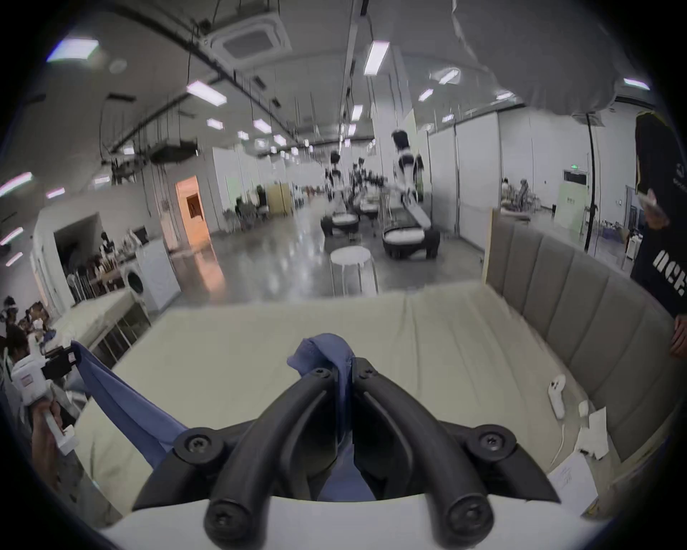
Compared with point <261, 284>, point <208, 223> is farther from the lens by 3.73 meters.
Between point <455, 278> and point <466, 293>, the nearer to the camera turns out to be point <466, 293>.
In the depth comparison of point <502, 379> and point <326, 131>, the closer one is point <502, 379>.
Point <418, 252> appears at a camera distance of 2.39 meters.
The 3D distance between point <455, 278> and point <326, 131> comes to 7.33 meters.
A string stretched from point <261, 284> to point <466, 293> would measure 2.30 meters.
